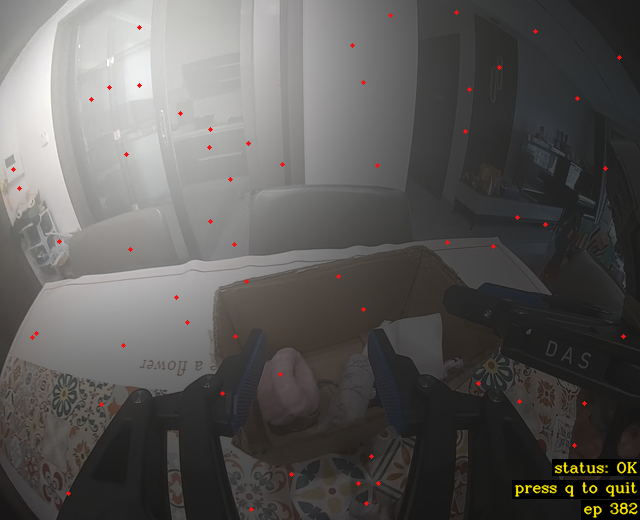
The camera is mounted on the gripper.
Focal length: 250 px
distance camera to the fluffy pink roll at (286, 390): 212 mm
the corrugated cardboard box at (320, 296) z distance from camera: 258 mm
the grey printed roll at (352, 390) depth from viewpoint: 197 mm
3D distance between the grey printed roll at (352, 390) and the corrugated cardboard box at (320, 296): 103 mm
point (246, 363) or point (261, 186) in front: point (246, 363)
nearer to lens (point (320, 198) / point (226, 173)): point (320, 198)
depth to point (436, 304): 261 mm
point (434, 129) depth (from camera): 2352 mm
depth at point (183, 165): 2679 mm
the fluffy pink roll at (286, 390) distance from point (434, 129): 3162 mm
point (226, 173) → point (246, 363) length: 3281 mm
